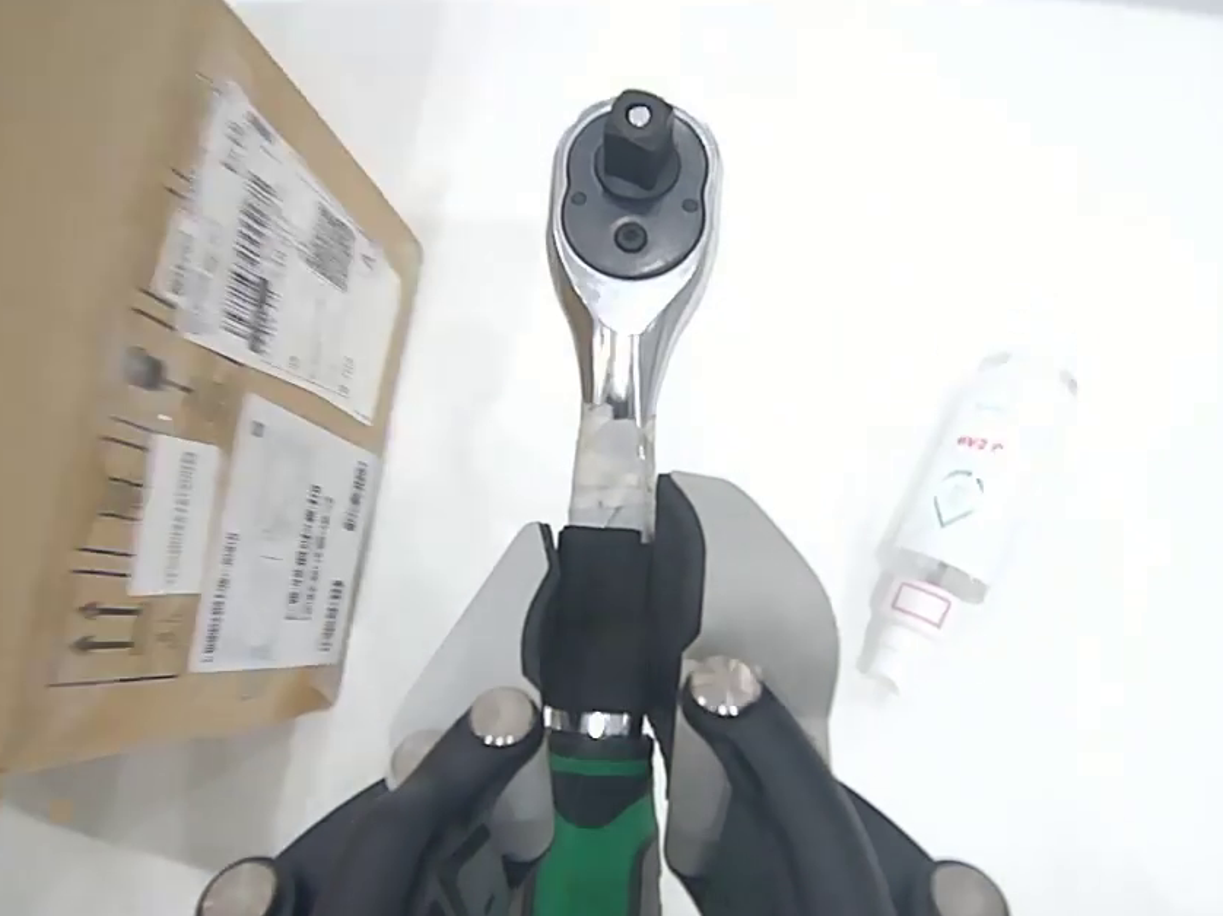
The white bottle is roughly 1.7 inches across.
The span of the white bottle along its longest direction is 5.9 inches.
